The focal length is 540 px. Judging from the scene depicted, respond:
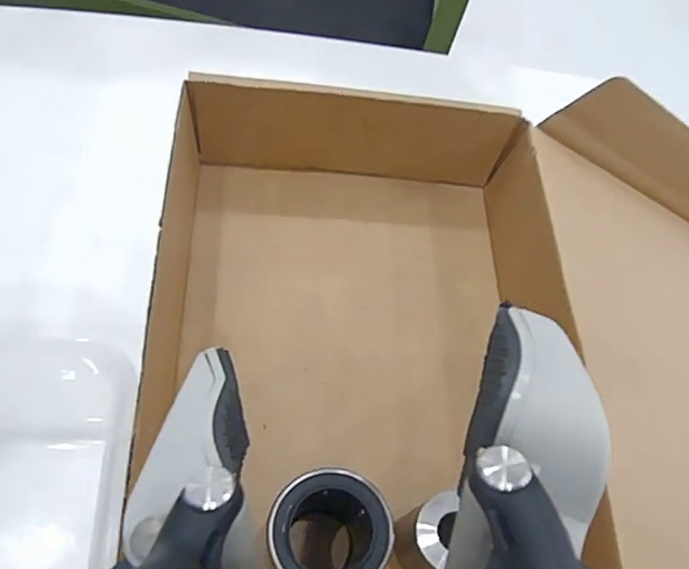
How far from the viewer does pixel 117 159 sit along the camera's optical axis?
38.0 centimetres

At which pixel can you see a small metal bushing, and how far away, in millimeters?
[430,535], 228 millimeters

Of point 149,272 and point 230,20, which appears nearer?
point 149,272

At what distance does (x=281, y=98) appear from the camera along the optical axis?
0.338 metres

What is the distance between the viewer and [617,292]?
1.022ft

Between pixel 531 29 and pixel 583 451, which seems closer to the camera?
pixel 583 451

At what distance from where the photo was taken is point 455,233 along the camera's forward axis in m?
0.378

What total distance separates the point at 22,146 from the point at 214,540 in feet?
1.235

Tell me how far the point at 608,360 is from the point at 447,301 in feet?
0.360

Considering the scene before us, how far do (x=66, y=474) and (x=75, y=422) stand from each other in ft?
0.092

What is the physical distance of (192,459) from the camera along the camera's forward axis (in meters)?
0.096

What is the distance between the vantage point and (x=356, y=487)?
21.7 centimetres

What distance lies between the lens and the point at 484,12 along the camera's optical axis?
153.7 cm

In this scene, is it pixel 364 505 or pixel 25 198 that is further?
pixel 25 198

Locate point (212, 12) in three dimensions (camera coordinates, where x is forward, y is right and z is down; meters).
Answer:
(0.763, -0.177, -0.359)

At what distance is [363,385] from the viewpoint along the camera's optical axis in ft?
1.030

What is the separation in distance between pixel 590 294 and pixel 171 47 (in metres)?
0.357

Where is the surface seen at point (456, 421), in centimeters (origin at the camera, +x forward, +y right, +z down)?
(30.9, 6.5, 8.2)

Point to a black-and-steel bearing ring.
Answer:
(329,529)
